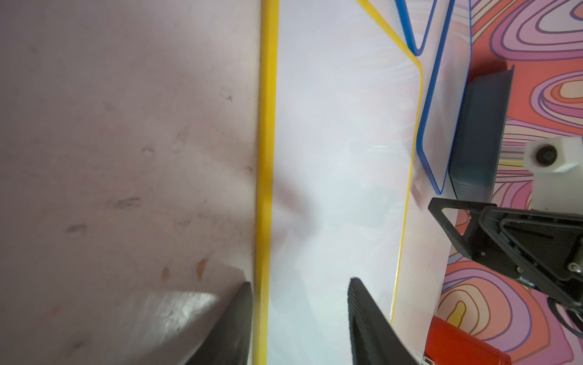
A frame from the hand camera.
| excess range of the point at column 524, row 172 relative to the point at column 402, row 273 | 14.0 in |
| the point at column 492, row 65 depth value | 17.5 in |
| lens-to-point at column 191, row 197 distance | 2.9 in |
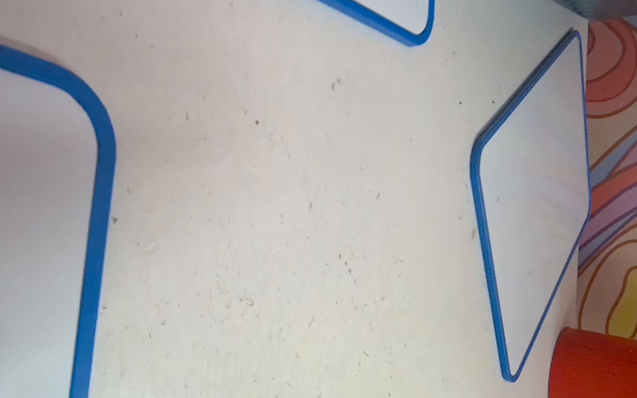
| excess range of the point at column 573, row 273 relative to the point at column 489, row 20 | 8.6 in |
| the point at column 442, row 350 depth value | 12.9 in |
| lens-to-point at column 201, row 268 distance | 6.6 in |
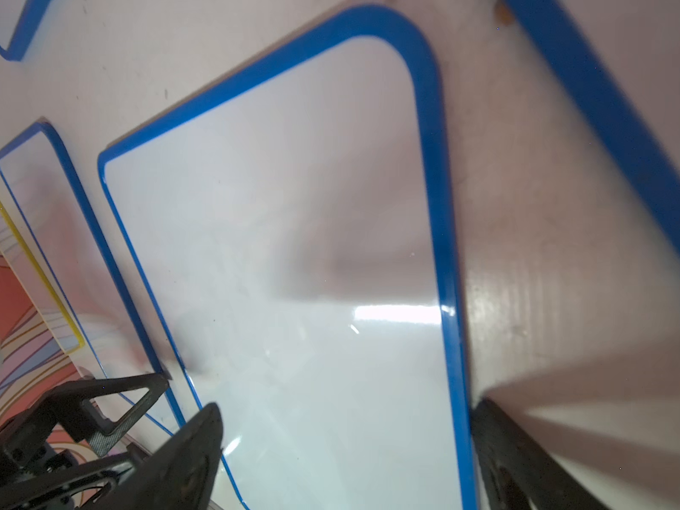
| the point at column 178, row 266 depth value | 7.1 in |
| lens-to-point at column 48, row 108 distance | 8.2 in |
